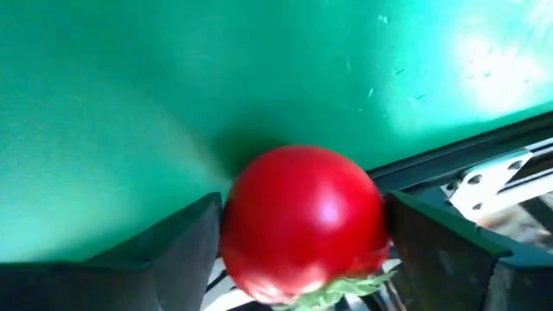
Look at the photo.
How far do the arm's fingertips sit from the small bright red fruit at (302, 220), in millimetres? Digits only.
22

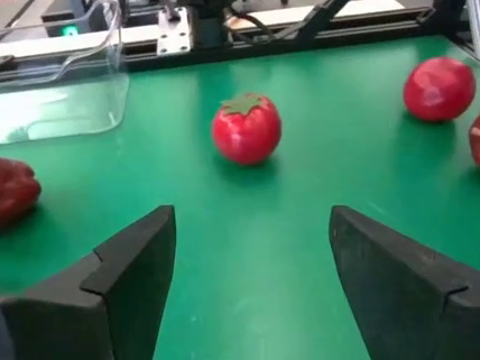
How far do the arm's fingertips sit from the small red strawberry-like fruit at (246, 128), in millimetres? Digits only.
228

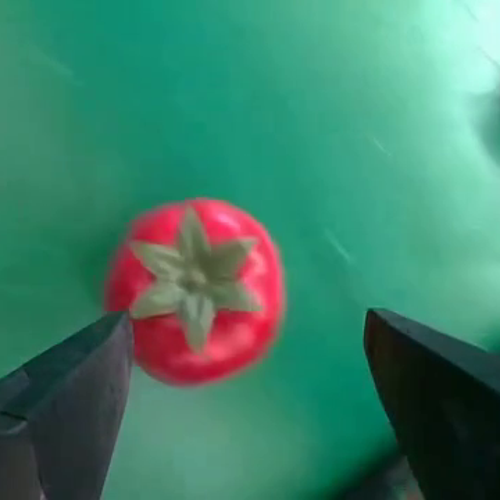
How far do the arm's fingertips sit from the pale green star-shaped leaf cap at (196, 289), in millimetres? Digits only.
34

